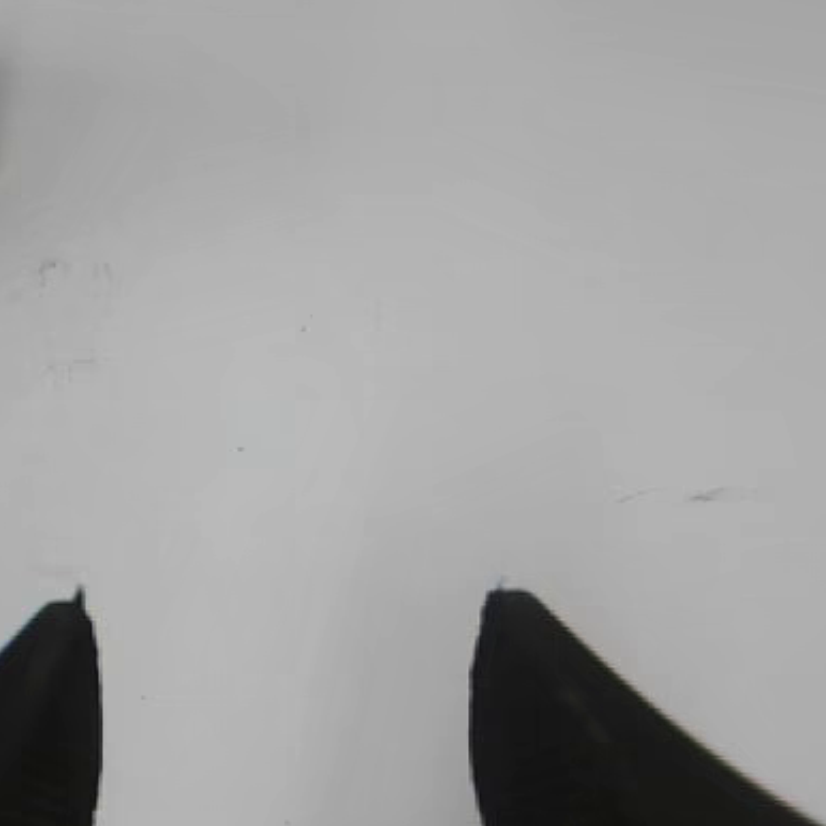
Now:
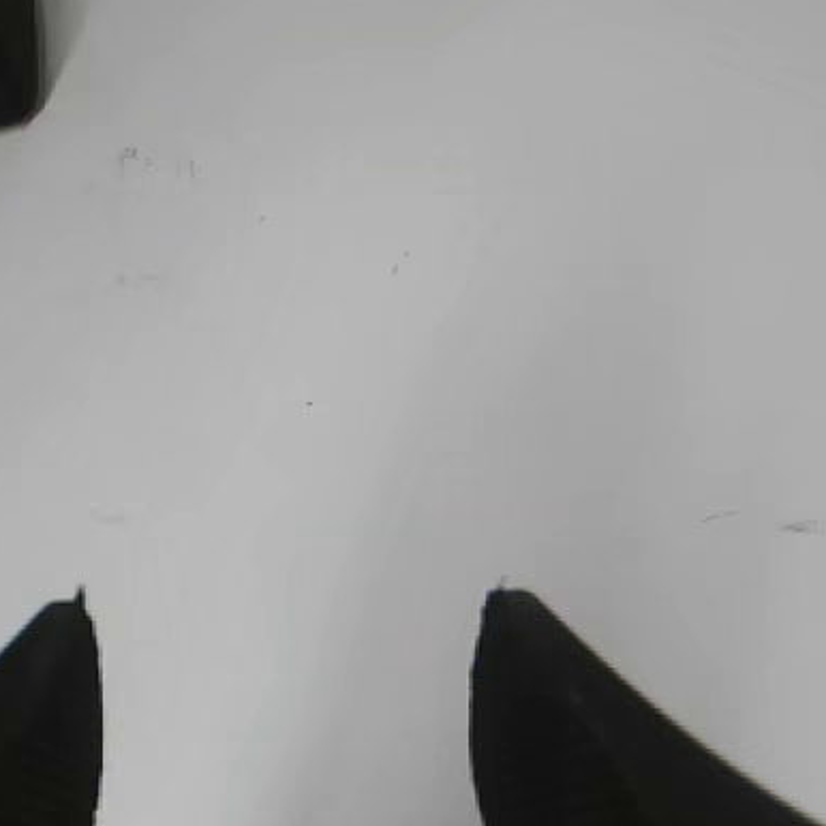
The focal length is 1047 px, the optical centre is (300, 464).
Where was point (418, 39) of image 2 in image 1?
[299, 151]
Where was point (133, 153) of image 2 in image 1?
[54, 263]
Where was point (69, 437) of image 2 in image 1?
[14, 506]
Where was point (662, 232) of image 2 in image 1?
[536, 275]
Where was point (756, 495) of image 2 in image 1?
[661, 476]
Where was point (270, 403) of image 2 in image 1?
[204, 453]
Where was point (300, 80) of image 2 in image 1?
[199, 191]
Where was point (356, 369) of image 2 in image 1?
[280, 415]
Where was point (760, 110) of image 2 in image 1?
[602, 174]
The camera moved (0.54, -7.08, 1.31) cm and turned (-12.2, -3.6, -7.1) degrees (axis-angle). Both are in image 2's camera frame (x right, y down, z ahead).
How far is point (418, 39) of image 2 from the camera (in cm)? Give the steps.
Match in image 1: (299, 151)
Lens distortion: small
With the camera's turn undone = (299, 151) rotated by (12.2, 3.6, 7.1) degrees = (425, -107)
Shift in y = -107 - 39 = -146 px
Pixels from centre = -107 - 464 = -571 px
Depth = (focal length * move down - pixels from centre * move ahead) / shift = (1047 * (-7.08) - (-571) * 1.31) / (-146) = (-7412.76 - (-748.01)) / (-146) = -6664.75 / (-146) = 45.6 cm
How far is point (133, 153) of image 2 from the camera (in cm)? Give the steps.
Match in image 1: (54, 263)
Lens distortion: small
With the camera's turn undone = (54, 263) rotated by (12.2, 3.6, 7.1) degrees = (150, -5)
Shift in y = -5 - 153 = -158 px
Pixels from centre = -5 - 464 = -469 px
Depth = (focal length * move down - pixels from centre * move ahead) / shift = (1047 * (-7.08) - (-469) * 1.31) / (-158) = (-7412.76 - (-614.39)) / (-158) = -6798.37 / (-158) = 43.0 cm
